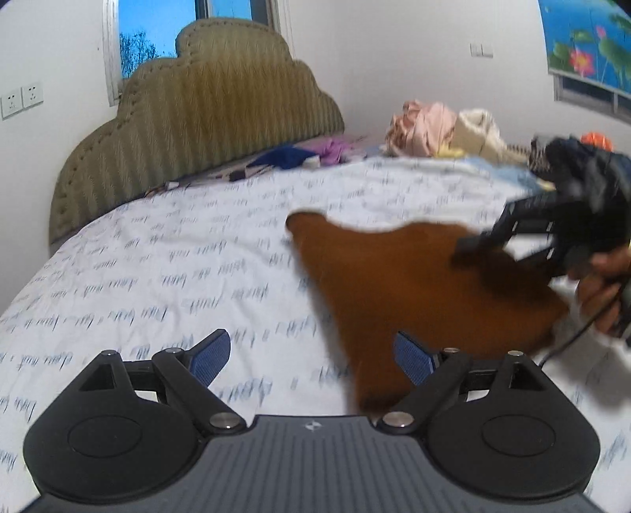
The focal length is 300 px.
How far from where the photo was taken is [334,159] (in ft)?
3.604

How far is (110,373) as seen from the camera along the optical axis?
7.5 cm

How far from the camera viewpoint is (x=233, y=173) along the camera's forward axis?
39.45 inches

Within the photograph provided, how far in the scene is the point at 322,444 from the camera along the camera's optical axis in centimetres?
5.3

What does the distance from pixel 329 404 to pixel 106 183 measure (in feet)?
3.440

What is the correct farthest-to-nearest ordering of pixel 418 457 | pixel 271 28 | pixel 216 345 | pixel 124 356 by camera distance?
pixel 271 28, pixel 124 356, pixel 216 345, pixel 418 457

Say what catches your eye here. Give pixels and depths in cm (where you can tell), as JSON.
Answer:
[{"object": "brown knit garment", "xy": [398, 284], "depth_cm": 25.4}, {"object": "cable", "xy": [572, 339]}, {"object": "padded olive headboard", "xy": [196, 130], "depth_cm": 111.5}]

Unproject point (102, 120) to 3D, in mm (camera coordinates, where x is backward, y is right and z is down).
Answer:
(-783, -767, -513)

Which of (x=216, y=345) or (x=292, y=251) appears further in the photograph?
(x=292, y=251)

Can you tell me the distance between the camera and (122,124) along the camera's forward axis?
82.2 centimetres

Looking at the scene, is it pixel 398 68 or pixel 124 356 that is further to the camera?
pixel 398 68

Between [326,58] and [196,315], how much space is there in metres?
2.206

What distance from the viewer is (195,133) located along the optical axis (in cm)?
110.9

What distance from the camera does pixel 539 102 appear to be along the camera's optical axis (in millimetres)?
1346

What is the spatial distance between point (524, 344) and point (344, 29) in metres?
2.473

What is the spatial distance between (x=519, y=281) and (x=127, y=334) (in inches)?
15.80

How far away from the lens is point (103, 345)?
249mm

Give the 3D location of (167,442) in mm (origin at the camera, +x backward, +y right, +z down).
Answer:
(-49, -31, 39)
